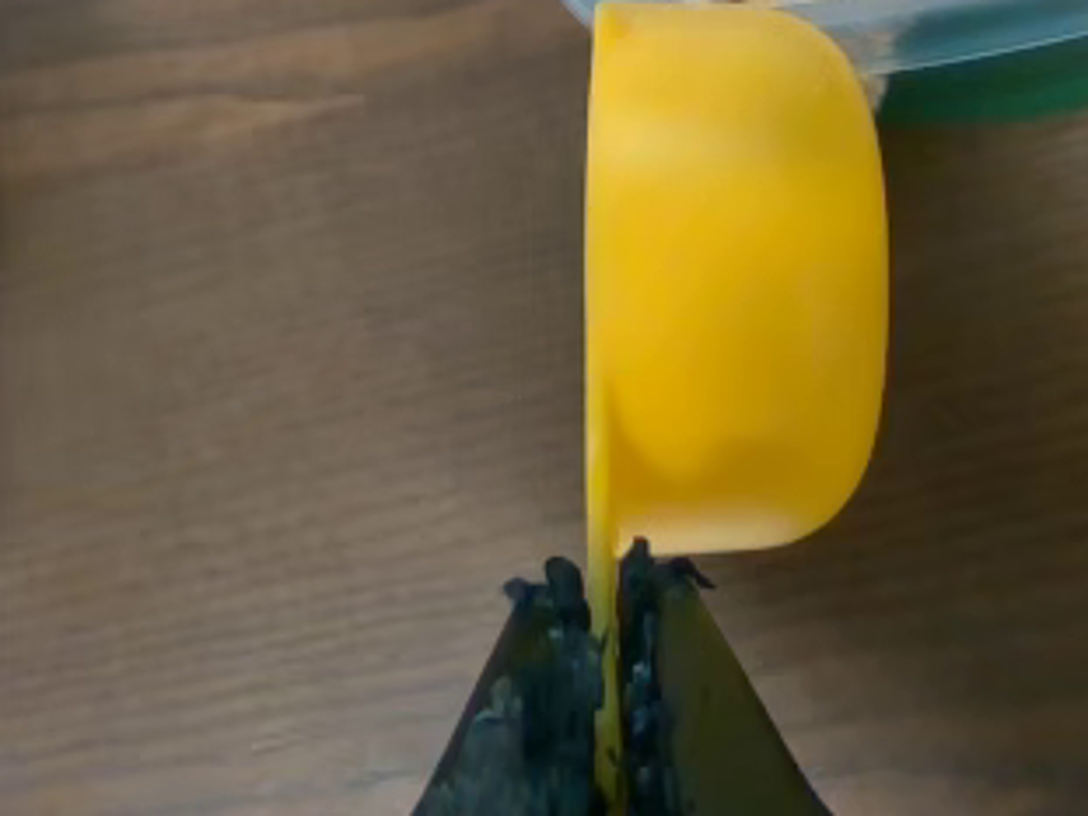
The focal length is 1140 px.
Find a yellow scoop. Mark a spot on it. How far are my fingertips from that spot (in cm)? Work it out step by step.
Where the fingertips would meet: at (573, 688), depth ~ 9.5 cm
Yellow scoop: at (739, 253), depth ~ 10.7 cm
Forward = object depth - fingertip depth = 10.7 - 9.5 = 1.2 cm
Right of the fingertips ~ 1.6 cm
Down from the fingertips ~ -3.6 cm
Total distance = sqrt(forward**2 + right**2 + down**2) = sqrt(1.2**2 + 1.6**2 + (-3.6)**2) = 4.1 cm
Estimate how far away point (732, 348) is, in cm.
10.6
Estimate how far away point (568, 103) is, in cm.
27.1
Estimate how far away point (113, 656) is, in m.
0.239
